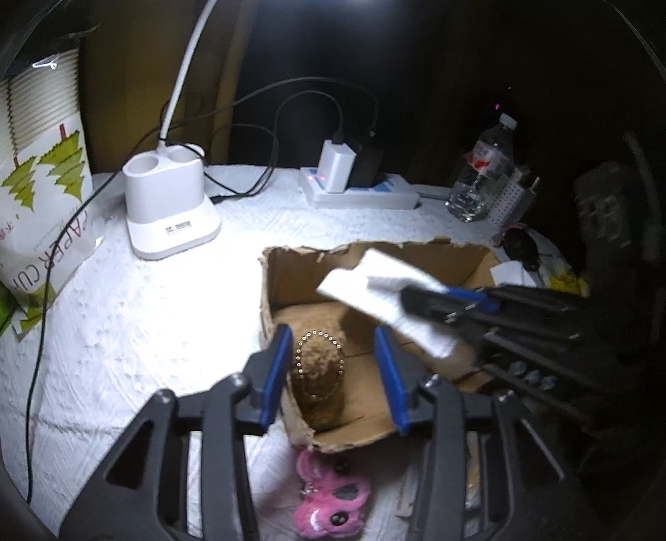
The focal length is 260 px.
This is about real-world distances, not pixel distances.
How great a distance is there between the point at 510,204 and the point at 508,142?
0.149 m

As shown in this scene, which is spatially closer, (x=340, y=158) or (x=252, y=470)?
(x=252, y=470)

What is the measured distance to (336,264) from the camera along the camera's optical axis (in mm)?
197

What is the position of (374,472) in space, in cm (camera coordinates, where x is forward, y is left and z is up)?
(14.0, -3.1, -14.9)

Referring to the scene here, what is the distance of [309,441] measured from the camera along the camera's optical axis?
0.096 meters

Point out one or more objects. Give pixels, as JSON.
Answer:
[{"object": "water bottle", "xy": [483, 175]}]

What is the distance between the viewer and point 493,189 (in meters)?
0.455

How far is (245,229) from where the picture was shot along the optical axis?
270 millimetres

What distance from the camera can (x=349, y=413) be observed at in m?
0.166

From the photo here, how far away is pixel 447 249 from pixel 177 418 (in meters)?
0.250

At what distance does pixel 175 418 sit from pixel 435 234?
0.393 metres

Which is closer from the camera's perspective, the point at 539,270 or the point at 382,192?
the point at 382,192

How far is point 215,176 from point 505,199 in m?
0.537

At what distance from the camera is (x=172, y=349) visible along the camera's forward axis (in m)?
0.160

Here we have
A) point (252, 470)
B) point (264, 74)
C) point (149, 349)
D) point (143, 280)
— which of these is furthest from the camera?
point (264, 74)

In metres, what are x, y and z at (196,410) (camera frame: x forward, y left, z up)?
(0.068, 0.046, -0.048)

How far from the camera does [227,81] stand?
31.6 cm

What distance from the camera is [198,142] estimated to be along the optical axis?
1.272ft
